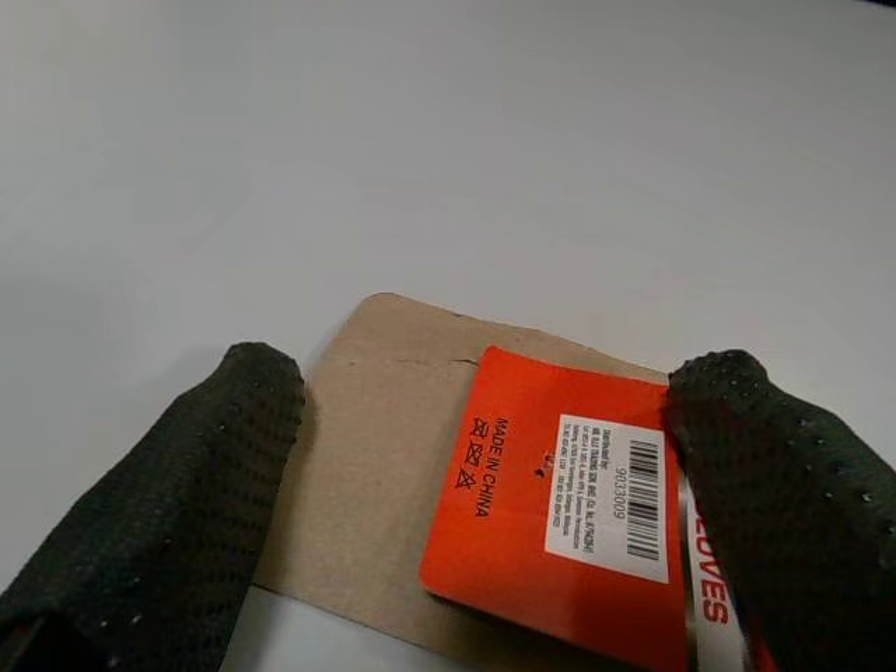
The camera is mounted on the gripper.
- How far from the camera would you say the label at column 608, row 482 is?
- It's about 10.2 cm away.
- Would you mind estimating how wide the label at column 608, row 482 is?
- Best guess: 2.0 cm.
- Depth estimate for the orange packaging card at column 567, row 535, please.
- Approximately 9.3 cm.
